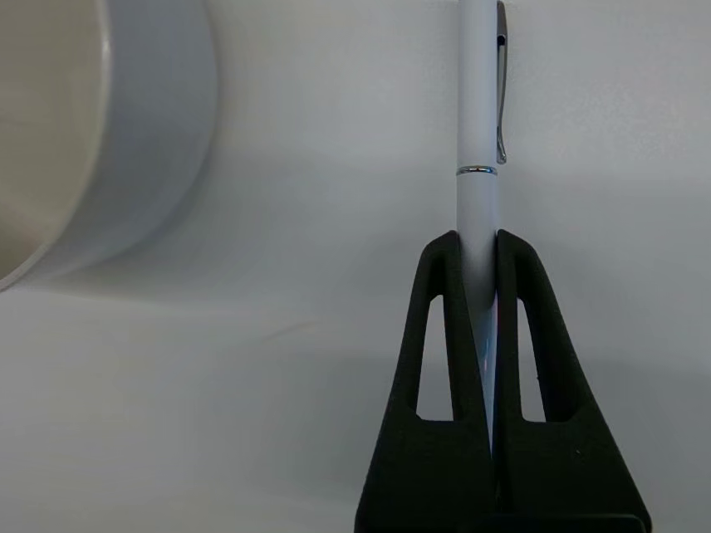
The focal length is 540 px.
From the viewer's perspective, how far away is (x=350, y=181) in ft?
0.572

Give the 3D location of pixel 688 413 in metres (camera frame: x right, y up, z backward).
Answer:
(0.106, -0.047, -0.158)

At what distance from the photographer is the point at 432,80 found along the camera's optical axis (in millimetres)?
165

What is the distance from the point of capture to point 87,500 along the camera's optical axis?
0.212 m

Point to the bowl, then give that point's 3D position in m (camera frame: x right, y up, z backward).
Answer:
[15, 122], at (-0.105, 0.045, -0.181)

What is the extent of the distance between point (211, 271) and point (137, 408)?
0.059 m

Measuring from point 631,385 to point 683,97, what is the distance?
3.54 inches

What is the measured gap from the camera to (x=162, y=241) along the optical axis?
7.54 inches

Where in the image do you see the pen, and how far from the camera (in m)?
(478, 114), 0.130 m

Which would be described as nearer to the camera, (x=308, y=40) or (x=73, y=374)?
(x=308, y=40)

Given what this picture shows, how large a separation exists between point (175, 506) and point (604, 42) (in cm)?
21.4

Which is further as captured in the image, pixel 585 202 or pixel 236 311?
pixel 236 311

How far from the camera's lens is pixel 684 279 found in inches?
6.07

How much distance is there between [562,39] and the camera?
0.507ft

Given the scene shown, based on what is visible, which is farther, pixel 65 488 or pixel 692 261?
pixel 65 488

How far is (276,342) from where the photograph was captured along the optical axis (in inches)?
7.36

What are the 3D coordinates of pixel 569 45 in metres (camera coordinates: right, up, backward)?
(0.064, 0.066, -0.154)

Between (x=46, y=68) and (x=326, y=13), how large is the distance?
90 millimetres

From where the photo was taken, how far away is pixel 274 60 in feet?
0.574
